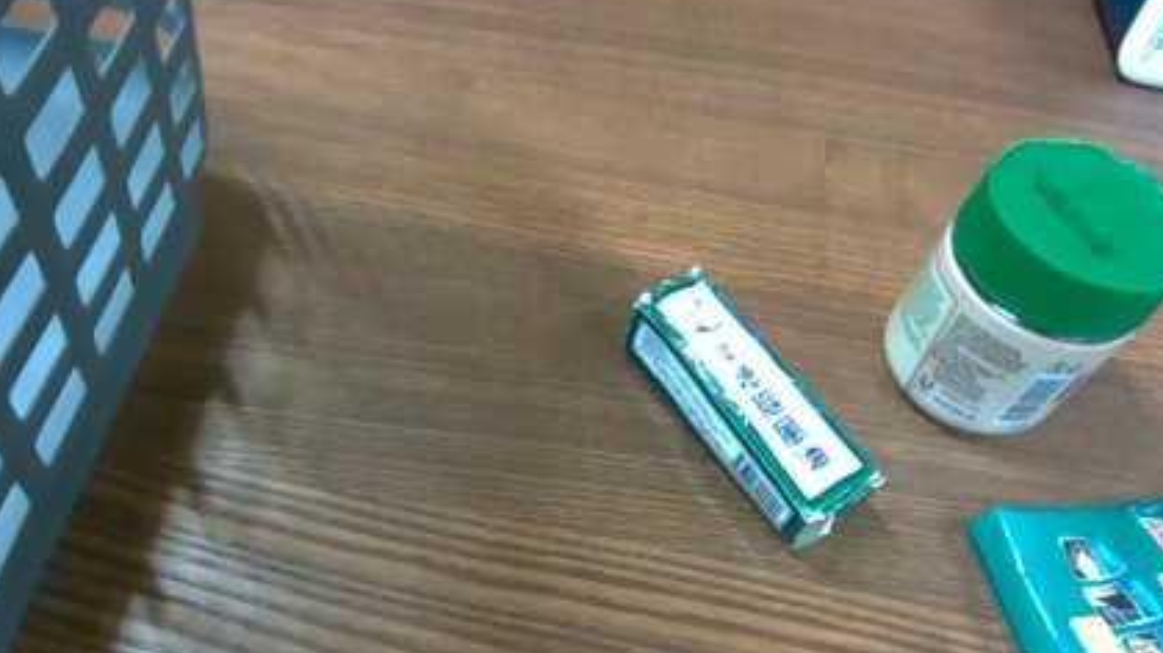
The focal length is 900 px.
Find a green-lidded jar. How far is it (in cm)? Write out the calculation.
Pixel: (1067, 253)
Edges: (958, 213), (1103, 358)
Size in the image = √((1103 - 958)² + (358 - 213)²) = 205 px
Actual size ≈ 6.3 cm
Distance = focal length · actual size / size in the image = 900 · 6.3 / 205 = 27.7 cm
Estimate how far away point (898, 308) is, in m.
0.332
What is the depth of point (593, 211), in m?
0.368
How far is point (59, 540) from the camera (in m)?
0.269
